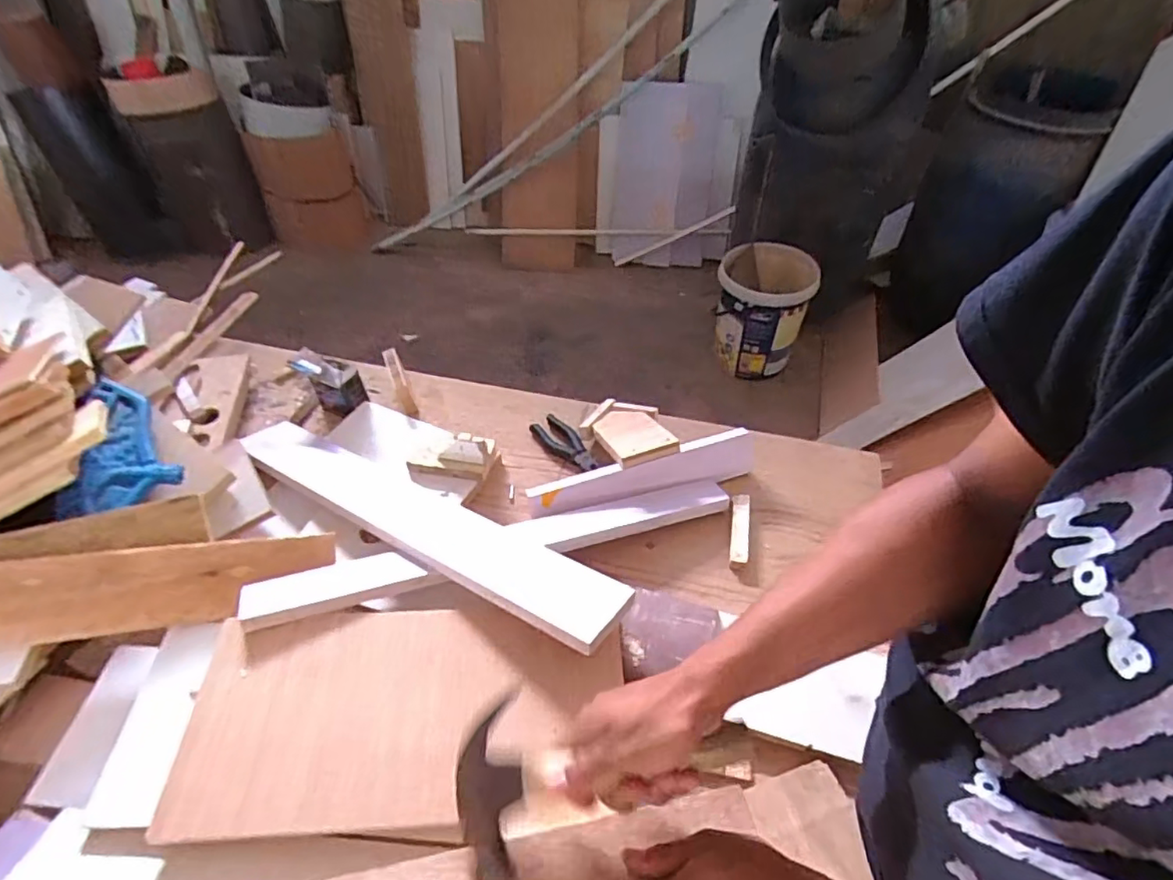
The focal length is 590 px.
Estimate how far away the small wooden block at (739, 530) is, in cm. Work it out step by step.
Edges: (741, 494), (738, 566)
True span ≈ 9.1 cm
Span in pixels = √((741 − 738)² + (566 − 494)²) = 72 px
Depth = focal length × true span / span in pixels = 590 × 9.1 / 72 = 74.6 cm
